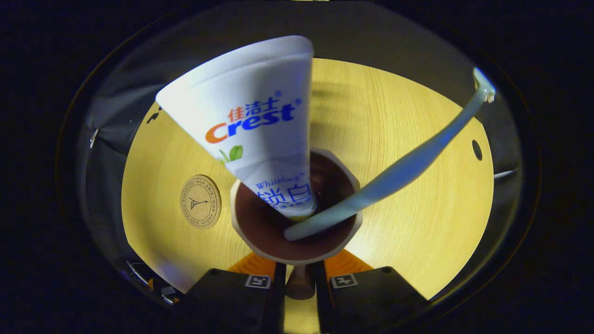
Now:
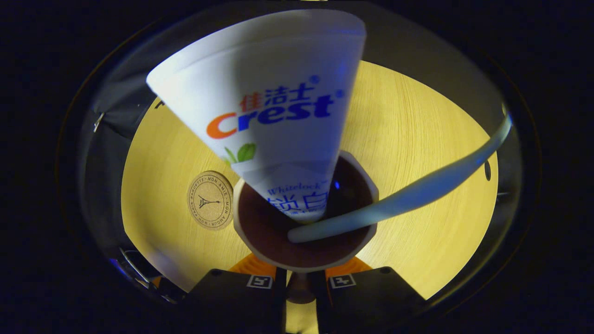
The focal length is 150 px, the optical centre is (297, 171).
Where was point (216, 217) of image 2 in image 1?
[205, 216]
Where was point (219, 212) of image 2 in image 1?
[208, 211]
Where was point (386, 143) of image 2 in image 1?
[355, 133]
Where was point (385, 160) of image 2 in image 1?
[356, 149]
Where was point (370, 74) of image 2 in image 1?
[339, 72]
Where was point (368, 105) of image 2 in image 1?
[336, 100]
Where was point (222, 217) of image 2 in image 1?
[210, 215]
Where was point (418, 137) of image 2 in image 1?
[391, 124]
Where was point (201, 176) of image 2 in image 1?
[190, 180]
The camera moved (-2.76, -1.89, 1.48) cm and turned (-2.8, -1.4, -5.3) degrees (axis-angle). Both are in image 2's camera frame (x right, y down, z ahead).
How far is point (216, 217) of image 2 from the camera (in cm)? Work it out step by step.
In image 1: (205, 216)
Lens distortion: too large to triangulate
Depth by eye ≈ 18.7 cm
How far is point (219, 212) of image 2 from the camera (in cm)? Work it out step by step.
In image 1: (208, 211)
Lens distortion: too large to triangulate
Depth by eye ≈ 18.7 cm
